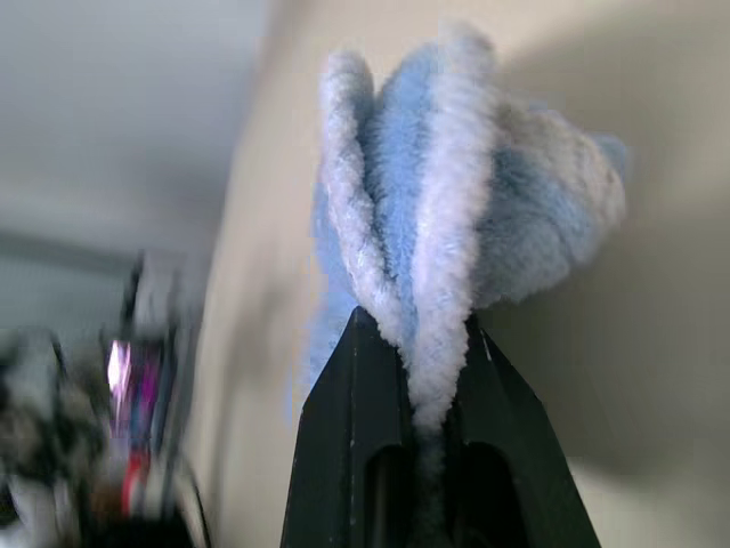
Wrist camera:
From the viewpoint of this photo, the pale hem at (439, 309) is 6.2 centimetres away.
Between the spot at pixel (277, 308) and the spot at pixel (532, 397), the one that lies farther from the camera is the spot at pixel (277, 308).
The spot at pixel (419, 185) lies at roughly 6.6 centimetres from the camera.
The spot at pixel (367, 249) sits 6.8 centimetres from the camera.
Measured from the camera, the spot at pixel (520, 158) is 7.4 centimetres away.
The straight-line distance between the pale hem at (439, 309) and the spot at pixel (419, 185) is 1.9 centimetres.
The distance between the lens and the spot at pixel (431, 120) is 6.9 centimetres.
